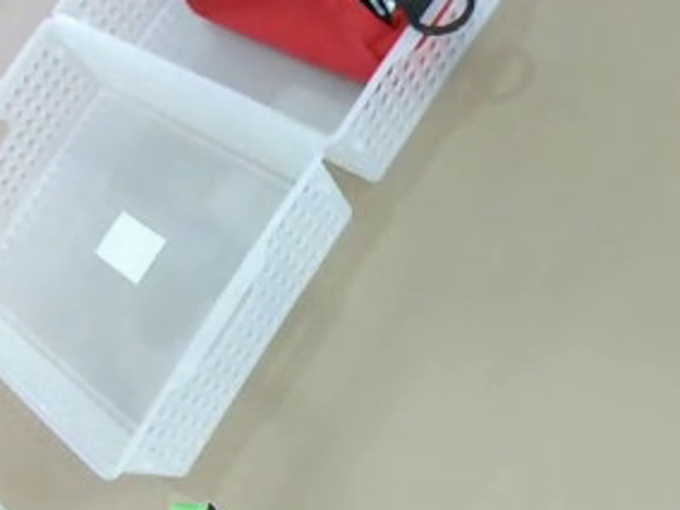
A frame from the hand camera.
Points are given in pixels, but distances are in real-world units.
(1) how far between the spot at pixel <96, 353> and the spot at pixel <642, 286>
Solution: Approximately 35.4 centimetres.
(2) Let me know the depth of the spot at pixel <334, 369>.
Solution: Close to 49.8 centimetres.
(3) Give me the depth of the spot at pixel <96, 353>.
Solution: Close to 57.3 centimetres.
